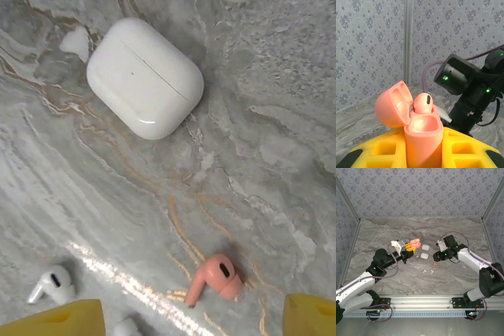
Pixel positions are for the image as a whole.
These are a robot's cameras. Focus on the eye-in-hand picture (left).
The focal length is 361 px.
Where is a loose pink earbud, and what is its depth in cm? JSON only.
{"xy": [215, 278], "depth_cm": 16.4}
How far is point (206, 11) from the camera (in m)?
0.182
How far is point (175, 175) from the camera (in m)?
0.186
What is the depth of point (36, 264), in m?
0.214
